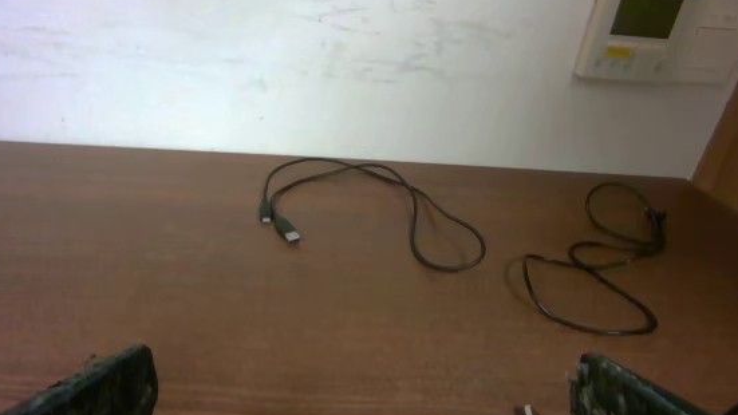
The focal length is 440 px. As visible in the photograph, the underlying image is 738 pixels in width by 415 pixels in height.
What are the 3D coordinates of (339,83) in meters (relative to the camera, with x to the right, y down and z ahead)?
(-0.039, -0.165, 0.579)

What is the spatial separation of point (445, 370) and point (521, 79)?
431 mm

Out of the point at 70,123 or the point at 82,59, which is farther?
the point at 70,123

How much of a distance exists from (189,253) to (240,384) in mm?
163

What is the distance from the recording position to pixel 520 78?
590 millimetres

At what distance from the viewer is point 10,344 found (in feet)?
0.978

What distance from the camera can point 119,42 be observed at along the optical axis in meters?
0.539

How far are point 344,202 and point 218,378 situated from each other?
0.267 m

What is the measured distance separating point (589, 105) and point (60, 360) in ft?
2.171

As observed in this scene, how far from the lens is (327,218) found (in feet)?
1.584

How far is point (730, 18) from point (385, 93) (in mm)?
454

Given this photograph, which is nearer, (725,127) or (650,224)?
(650,224)

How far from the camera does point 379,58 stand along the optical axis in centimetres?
56.7

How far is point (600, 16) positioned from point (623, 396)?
0.598 metres

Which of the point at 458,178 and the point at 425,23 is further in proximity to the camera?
the point at 458,178

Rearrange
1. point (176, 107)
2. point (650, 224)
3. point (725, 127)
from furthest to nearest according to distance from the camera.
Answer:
1. point (725, 127)
2. point (176, 107)
3. point (650, 224)

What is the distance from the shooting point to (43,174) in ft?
1.686

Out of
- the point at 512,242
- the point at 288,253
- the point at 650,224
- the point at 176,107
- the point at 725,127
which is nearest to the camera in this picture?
the point at 288,253

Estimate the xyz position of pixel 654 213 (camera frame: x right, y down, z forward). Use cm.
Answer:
(36.8, 0.8, 55.7)

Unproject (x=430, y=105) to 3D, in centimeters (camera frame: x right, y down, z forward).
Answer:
(8.5, -14.1, 60.1)

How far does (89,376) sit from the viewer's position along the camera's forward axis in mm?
74

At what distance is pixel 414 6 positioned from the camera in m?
0.540

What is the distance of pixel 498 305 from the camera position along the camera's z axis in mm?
378
